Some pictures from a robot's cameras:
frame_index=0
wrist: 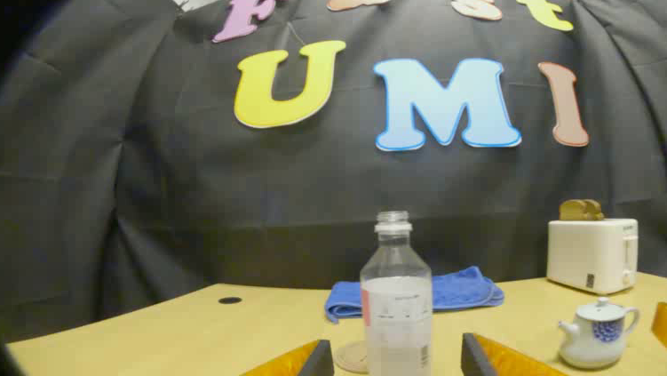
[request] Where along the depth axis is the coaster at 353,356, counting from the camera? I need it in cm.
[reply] 29.4 centimeters
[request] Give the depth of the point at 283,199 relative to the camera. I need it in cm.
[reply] 68.7 centimeters
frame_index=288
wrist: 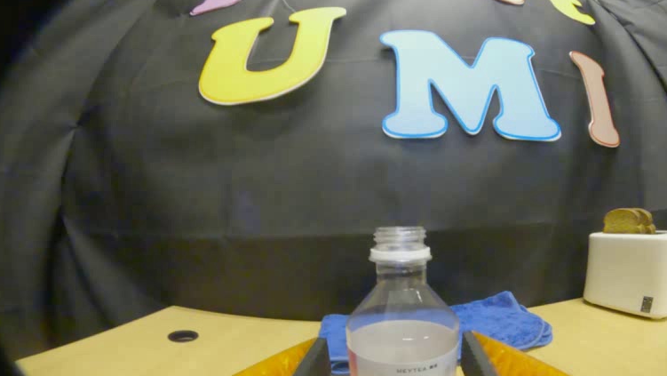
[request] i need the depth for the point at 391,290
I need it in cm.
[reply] 13.5 centimeters
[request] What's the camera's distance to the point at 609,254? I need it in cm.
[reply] 31.0 centimeters
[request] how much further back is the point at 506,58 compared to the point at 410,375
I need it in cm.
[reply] 39.3 centimeters
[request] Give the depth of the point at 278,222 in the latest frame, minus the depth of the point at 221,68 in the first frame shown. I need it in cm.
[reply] -31.4 centimeters
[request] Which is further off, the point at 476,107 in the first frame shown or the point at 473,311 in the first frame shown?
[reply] The point at 476,107 in the first frame shown
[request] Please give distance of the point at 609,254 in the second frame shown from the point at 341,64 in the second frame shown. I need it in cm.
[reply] 66.7 centimeters
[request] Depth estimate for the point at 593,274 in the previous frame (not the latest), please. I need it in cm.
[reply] 33.2 centimeters
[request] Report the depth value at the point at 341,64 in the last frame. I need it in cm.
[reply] 53.1 centimeters
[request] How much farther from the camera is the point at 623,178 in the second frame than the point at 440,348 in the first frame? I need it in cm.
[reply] 12.4 centimeters
